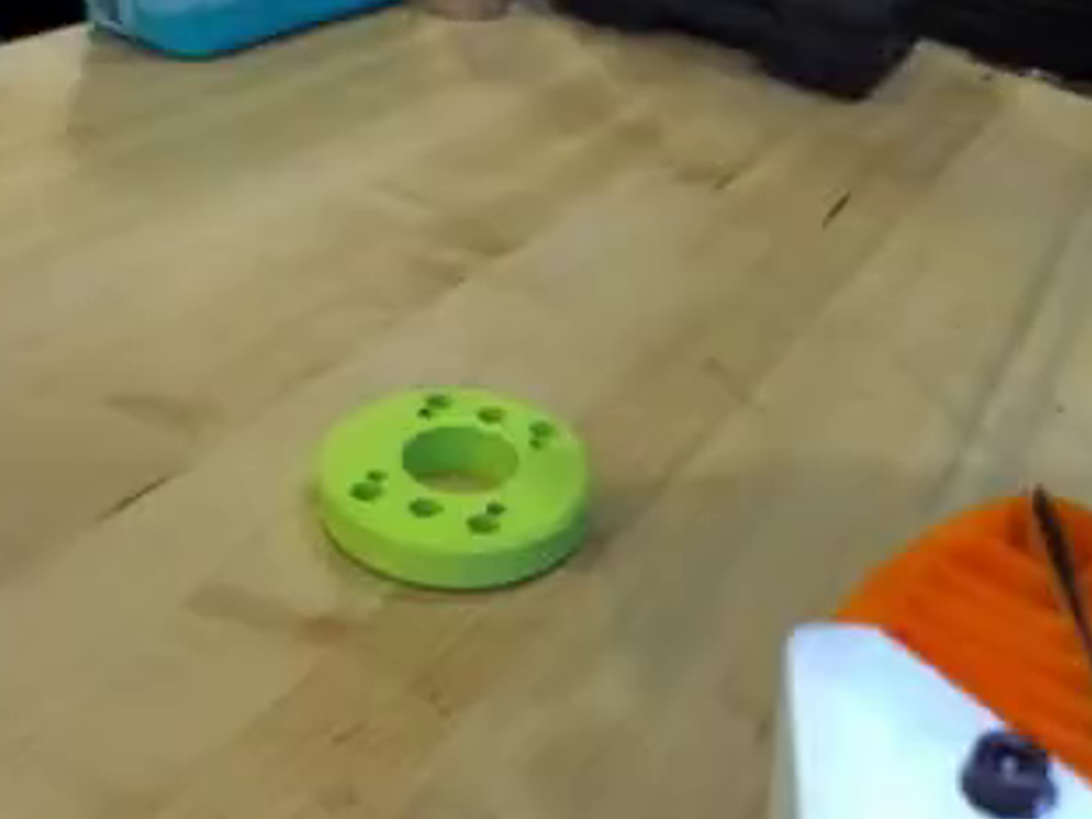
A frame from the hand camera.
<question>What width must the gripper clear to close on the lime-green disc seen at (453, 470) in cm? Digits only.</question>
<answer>8.4</answer>
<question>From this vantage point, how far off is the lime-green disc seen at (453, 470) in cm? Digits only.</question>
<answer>43.5</answer>
